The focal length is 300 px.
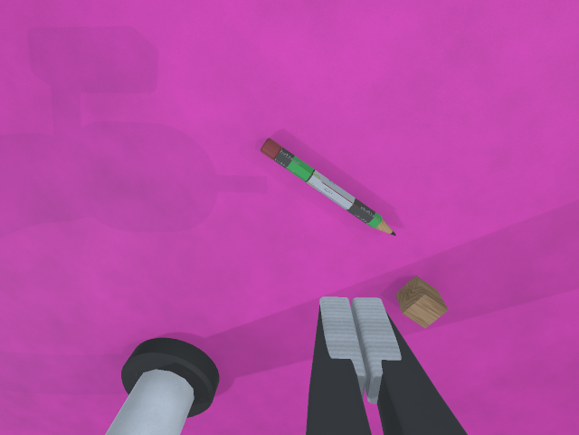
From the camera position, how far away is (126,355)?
298 mm

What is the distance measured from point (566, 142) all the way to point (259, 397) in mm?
324

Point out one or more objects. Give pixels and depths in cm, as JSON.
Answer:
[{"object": "pencil", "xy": [324, 186], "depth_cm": 19.4}, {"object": "cube", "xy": [421, 302], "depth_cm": 21.0}]

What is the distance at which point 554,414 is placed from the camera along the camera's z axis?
0.898 feet

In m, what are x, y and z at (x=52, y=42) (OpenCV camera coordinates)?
(-0.144, -0.106, 0.183)

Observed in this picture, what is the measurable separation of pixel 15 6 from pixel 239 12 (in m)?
0.134

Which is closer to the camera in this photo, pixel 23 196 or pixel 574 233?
pixel 574 233

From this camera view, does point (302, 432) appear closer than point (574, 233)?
No

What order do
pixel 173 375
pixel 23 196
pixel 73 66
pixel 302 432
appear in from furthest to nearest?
pixel 302 432 > pixel 173 375 > pixel 23 196 > pixel 73 66

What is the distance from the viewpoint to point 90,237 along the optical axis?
0.793ft

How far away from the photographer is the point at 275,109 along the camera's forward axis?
18.7 centimetres

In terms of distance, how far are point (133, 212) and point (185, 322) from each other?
0.109m

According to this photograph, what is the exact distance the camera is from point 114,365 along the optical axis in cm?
30.6

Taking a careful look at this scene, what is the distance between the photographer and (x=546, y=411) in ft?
0.896

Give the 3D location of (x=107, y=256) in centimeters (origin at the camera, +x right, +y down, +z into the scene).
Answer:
(-15.0, 3.2, 24.8)

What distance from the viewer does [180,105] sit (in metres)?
0.191

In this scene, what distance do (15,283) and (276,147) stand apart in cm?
27.2

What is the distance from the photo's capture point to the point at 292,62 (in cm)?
17.5
